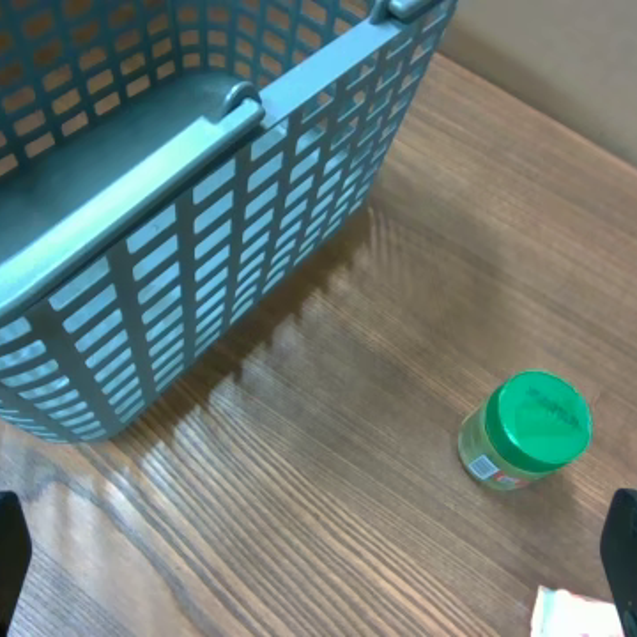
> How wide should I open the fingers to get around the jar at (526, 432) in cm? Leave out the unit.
6.2
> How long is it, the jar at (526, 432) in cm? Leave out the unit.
9.5
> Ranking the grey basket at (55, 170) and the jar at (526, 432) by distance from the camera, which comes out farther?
grey basket
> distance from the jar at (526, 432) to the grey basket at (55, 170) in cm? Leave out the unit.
44.1
